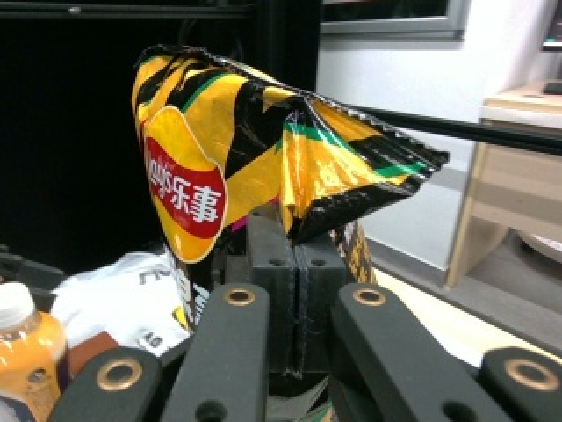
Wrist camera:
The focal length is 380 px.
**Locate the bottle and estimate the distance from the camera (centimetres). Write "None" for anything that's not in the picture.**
x=21, y=352, 24.4cm

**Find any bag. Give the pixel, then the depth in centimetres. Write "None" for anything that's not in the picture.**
x=244, y=167, 11.6cm

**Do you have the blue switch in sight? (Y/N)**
N.

